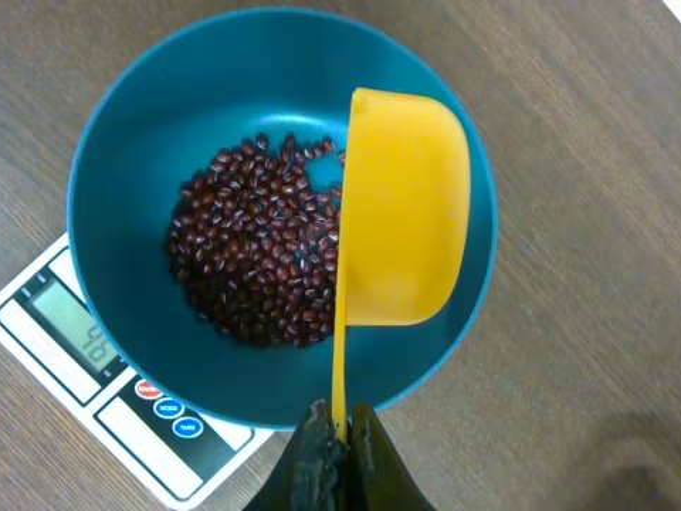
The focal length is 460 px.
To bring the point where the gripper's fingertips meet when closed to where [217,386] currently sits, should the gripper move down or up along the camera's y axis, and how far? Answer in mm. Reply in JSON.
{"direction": "down", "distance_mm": 19}

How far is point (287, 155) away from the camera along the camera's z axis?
244mm

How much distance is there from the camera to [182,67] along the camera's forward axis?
191 millimetres

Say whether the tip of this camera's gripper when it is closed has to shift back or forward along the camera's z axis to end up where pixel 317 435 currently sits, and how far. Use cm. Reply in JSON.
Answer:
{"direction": "back", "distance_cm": 1.9}

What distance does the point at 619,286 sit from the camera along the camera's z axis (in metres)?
0.319

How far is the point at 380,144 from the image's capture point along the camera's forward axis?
106 millimetres

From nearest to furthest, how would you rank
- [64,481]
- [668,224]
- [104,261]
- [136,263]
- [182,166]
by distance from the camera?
[104,261] → [136,263] → [182,166] → [64,481] → [668,224]

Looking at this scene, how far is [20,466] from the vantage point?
0.250 meters

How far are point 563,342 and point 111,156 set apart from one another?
0.290m

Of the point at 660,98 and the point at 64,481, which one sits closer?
the point at 64,481

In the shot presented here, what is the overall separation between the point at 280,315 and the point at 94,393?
10.8cm

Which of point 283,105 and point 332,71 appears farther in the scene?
point 283,105

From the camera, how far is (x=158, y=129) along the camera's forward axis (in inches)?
8.11

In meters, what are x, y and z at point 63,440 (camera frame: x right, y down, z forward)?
(-0.153, 0.102, 0.254)

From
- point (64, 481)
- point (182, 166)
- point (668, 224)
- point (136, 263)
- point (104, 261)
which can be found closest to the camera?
point (104, 261)

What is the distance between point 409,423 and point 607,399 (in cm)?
14.2

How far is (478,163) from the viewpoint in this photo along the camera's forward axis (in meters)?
0.197

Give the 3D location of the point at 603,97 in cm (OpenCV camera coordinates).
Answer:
(19.3, -11.6, 33.2)

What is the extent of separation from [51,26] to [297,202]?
18.7cm

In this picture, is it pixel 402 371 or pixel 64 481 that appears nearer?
pixel 402 371

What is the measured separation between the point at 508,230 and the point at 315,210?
5.62 inches

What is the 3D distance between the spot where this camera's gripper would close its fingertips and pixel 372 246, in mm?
39

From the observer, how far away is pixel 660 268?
326 mm

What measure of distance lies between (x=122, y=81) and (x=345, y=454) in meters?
0.163

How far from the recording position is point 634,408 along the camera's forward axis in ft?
1.025

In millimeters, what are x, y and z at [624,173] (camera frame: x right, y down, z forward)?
(206, -59, 328)

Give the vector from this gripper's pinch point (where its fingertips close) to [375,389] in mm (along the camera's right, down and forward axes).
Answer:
(13, 21, 97)
